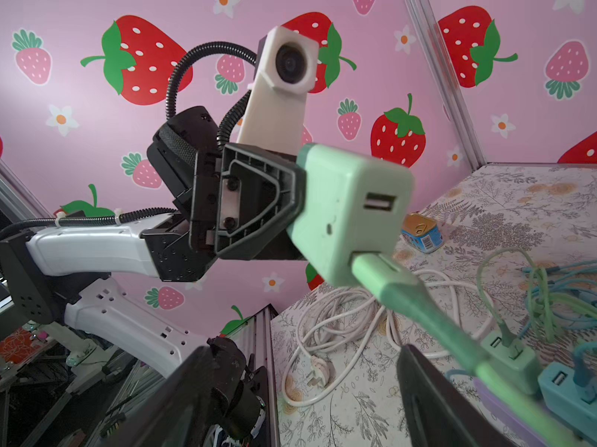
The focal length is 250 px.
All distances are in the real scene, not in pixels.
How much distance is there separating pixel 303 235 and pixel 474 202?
24.75 inches

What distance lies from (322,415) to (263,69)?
42.7 centimetres

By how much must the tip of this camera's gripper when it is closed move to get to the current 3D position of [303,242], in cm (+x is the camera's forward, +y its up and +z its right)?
(0.4, 4.1, 0.0)

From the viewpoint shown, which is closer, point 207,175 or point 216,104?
point 207,175

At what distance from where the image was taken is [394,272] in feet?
0.243

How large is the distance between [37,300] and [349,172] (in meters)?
0.450

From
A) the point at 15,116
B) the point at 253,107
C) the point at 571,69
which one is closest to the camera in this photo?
the point at 253,107

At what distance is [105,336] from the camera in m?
0.369

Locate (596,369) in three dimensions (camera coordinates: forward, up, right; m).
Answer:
(0.249, -0.139, 0.303)

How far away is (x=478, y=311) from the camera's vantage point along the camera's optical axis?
36.5cm

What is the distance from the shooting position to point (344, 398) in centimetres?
38.0

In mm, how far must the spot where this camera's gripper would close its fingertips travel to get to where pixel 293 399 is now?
409

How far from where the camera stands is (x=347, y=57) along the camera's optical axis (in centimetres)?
62.6

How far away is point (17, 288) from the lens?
0.333 meters

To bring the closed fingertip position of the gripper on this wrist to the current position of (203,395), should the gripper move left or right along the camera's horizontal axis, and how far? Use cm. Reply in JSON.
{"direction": "left", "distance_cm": 3.4}

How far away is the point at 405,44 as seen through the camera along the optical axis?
25.17 inches

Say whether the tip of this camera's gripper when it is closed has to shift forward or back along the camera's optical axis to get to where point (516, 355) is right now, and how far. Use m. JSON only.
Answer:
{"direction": "forward", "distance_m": 0.132}

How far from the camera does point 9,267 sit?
32.1 centimetres

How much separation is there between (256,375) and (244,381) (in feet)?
0.097

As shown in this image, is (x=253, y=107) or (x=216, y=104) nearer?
(x=253, y=107)

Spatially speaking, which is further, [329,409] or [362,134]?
[362,134]

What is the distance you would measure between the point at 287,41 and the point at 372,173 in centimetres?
13.1

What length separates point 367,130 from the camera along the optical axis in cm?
67.4

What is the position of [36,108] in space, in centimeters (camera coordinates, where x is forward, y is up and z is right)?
(55.9, 23.5, -57.3)

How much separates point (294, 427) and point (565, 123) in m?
0.734

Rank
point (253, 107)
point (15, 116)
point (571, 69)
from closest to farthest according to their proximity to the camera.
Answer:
1. point (253, 107)
2. point (571, 69)
3. point (15, 116)

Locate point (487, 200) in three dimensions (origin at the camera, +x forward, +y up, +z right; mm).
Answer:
(552, 50, 428)
